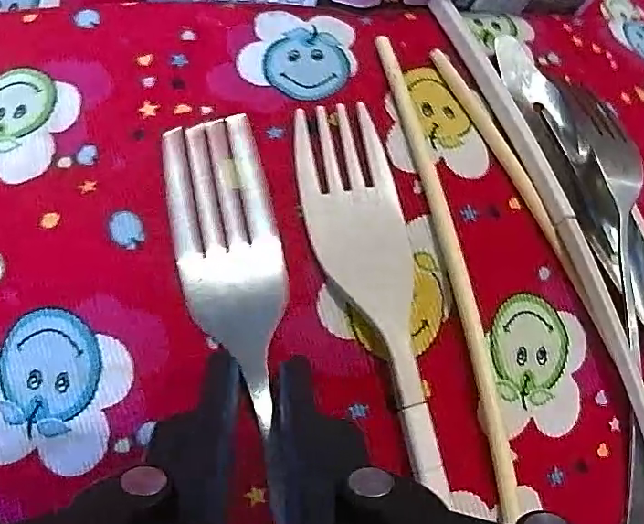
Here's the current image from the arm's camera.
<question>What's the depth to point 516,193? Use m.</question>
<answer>approximately 0.159 m</answer>
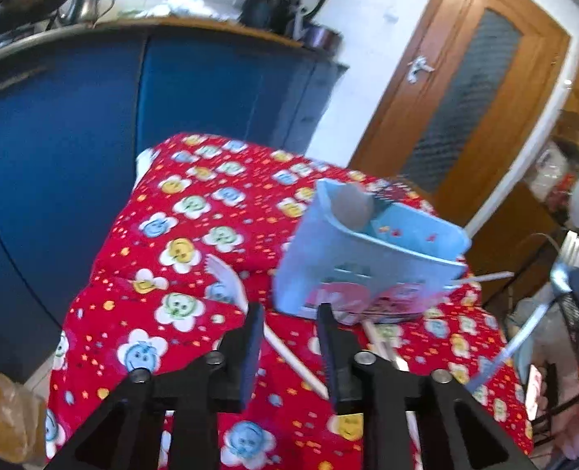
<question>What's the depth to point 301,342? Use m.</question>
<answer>approximately 0.207 m</answer>
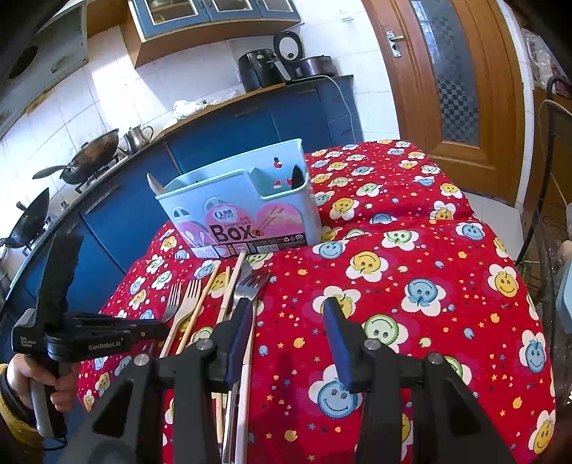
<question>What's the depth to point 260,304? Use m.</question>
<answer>approximately 0.201 m</answer>
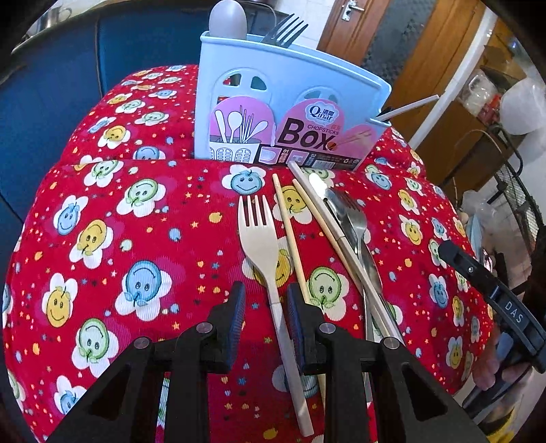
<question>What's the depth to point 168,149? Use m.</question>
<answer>approximately 0.192 m</answer>
